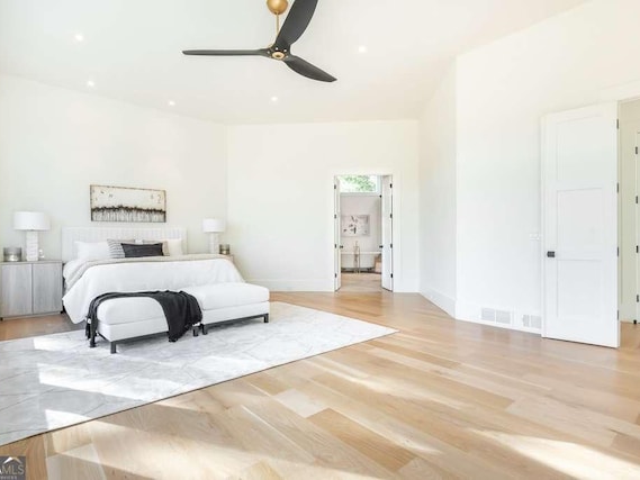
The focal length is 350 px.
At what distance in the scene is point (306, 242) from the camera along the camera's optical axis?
23.4 feet

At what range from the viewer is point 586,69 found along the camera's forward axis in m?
3.62

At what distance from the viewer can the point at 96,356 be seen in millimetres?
3070

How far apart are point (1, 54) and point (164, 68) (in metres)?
1.89

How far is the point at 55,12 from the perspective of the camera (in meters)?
3.53

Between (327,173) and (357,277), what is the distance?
11.6 ft

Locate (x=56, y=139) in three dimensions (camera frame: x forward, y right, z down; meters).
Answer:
(5.29, -3.98, -1.51)

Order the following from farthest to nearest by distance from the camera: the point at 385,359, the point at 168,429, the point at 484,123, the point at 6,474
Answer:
the point at 484,123 > the point at 385,359 > the point at 168,429 > the point at 6,474

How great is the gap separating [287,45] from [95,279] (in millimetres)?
3156

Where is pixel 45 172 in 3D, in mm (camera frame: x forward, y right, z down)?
(5195, -4081, -1003)

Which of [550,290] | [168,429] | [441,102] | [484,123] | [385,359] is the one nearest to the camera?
[168,429]

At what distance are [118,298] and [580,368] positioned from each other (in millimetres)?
4064

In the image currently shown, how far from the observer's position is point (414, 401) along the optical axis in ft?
7.48

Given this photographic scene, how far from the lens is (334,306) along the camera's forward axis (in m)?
5.54

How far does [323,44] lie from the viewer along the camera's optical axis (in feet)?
13.7

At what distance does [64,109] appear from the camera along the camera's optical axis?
5343 mm

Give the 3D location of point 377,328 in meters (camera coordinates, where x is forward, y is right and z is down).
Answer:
(4.12, 0.66, 1.03)

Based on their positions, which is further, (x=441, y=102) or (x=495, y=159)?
(x=441, y=102)

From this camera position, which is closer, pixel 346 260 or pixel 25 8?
pixel 25 8

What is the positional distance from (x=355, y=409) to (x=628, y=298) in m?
4.36

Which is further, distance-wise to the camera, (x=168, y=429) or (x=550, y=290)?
(x=550, y=290)

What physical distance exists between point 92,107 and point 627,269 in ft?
26.1

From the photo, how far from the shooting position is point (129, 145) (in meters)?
6.00
